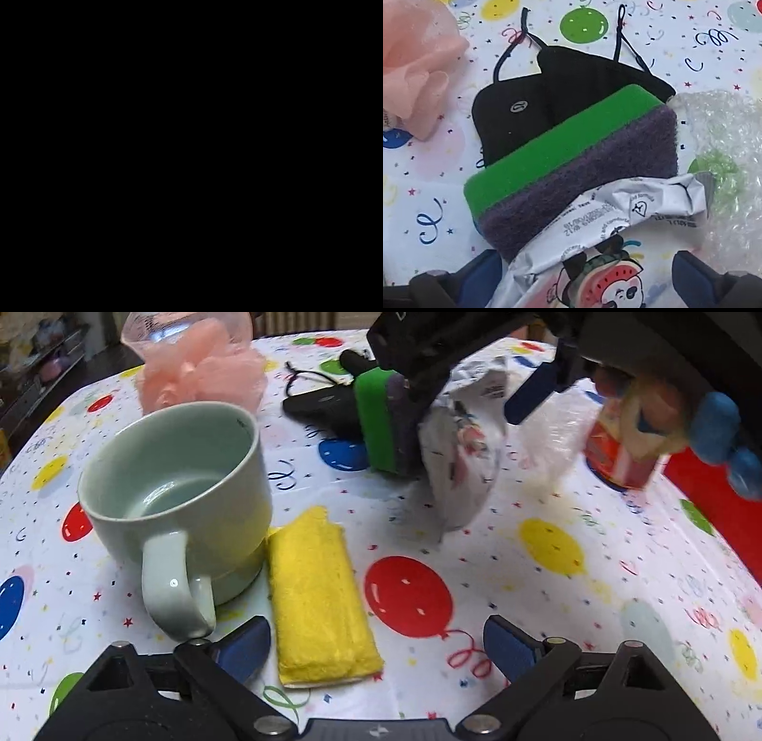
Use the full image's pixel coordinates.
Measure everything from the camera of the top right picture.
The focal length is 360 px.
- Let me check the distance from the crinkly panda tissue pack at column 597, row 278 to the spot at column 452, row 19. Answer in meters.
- 0.22 meters.
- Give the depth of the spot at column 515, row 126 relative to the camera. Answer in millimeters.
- 246 millimeters.
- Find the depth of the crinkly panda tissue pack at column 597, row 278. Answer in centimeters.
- 17 centimeters.
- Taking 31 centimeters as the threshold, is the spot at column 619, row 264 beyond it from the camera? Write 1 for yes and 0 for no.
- 0
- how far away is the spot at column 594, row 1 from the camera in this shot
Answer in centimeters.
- 34 centimeters.
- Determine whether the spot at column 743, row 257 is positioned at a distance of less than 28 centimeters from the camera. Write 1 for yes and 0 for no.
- 1
